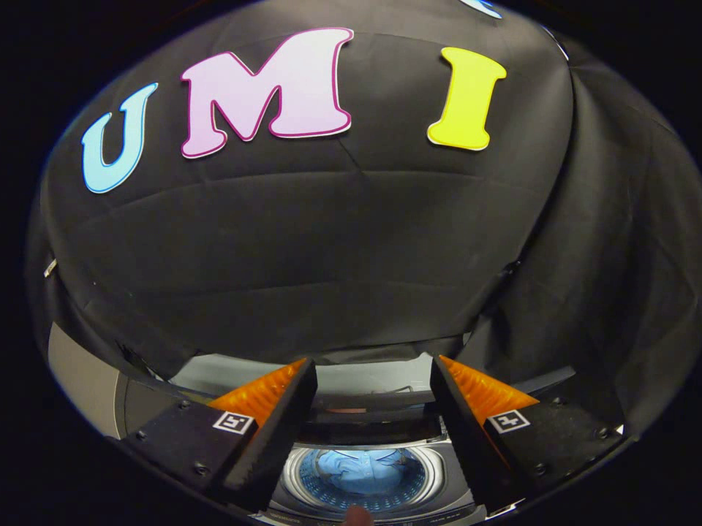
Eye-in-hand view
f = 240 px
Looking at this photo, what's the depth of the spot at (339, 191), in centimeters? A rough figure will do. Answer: Approximately 53 cm
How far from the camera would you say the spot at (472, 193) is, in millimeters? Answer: Approximately 543 mm
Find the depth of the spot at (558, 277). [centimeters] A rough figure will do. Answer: Approximately 54 cm
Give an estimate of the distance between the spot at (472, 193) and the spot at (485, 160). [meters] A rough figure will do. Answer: Approximately 0.11 m
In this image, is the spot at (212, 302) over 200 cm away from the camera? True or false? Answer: False
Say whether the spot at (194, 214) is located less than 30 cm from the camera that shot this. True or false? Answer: False
